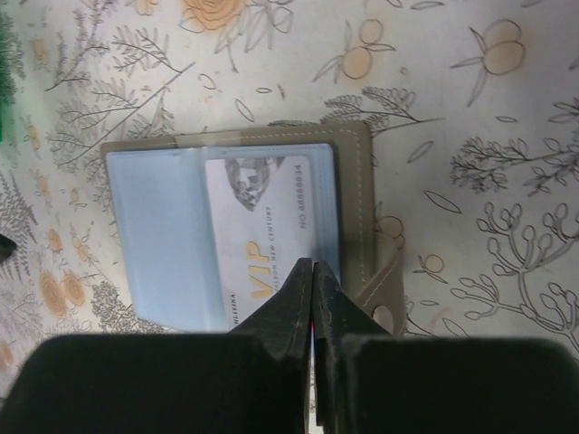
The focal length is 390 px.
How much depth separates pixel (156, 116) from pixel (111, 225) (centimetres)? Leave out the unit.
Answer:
5.1
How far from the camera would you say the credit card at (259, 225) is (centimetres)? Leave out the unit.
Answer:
16.5
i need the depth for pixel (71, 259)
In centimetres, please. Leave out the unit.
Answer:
30.0
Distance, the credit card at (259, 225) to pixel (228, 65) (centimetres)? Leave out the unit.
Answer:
7.0
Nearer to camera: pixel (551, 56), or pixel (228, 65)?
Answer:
pixel (551, 56)
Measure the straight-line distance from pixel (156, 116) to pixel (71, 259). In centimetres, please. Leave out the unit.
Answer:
15.7
